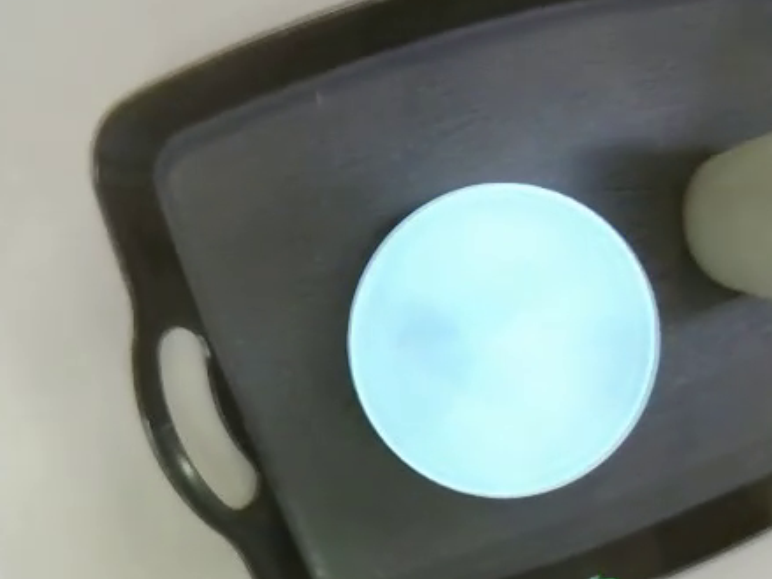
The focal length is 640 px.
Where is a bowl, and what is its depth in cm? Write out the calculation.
Position in the image: (505, 340)
Edges: (393, 229), (614, 451)
Span in the image = sqrt((614 - 393)^2 + (451 - 229)^2) = 313 px
True span: about 12.6 cm
Distance from the camera = focal length * true span / span in the image = 640 * 12.6 / 313 = 25.8 cm
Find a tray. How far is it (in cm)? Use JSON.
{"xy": [174, 243], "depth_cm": 26.6}
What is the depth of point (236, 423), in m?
0.284
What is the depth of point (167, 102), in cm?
25.1
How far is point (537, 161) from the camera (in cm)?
27.2
